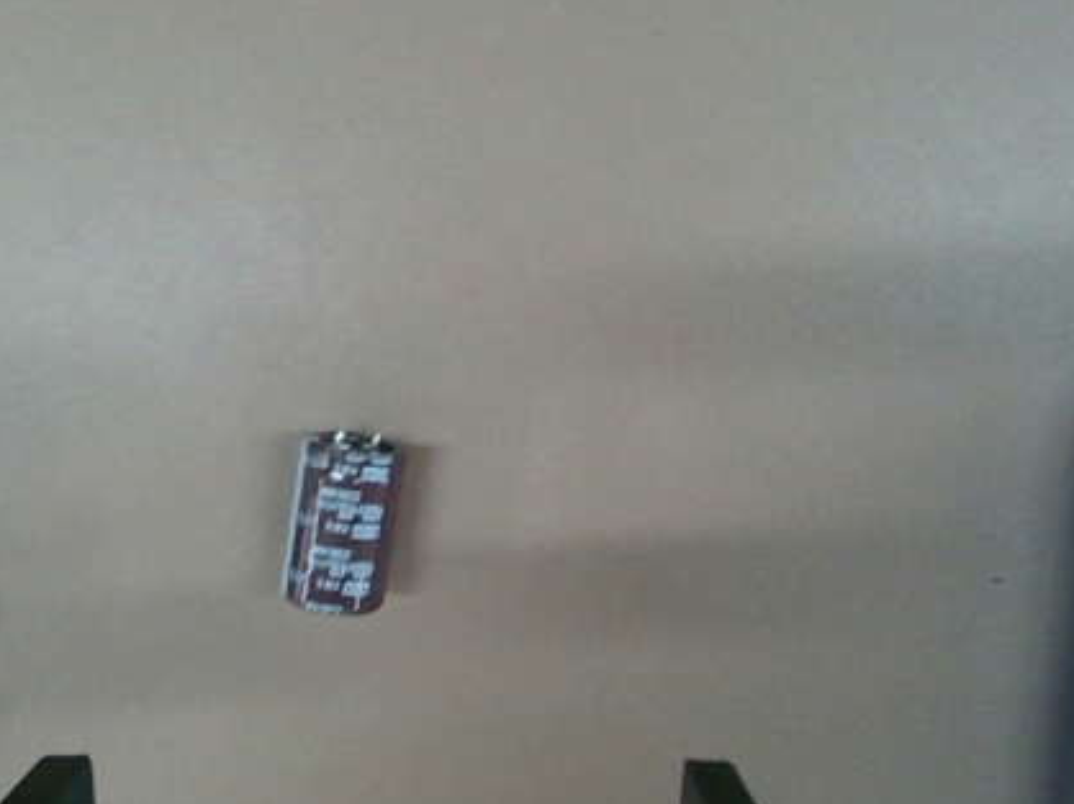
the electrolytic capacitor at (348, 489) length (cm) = 4.9
